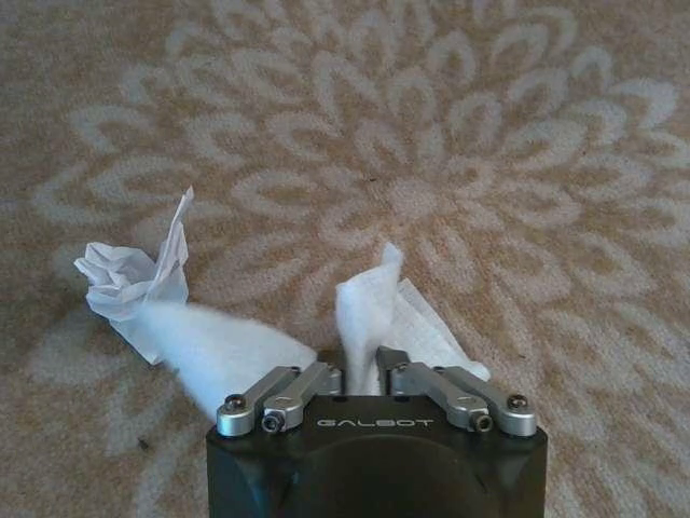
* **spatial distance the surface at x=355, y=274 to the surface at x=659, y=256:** 20.3 cm
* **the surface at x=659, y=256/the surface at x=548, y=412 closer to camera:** the surface at x=548, y=412
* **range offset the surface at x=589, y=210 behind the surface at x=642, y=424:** 5.1 cm
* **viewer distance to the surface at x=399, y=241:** 27.3 cm
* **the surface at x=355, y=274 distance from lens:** 25.6 cm
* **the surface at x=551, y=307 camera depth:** 26.1 cm
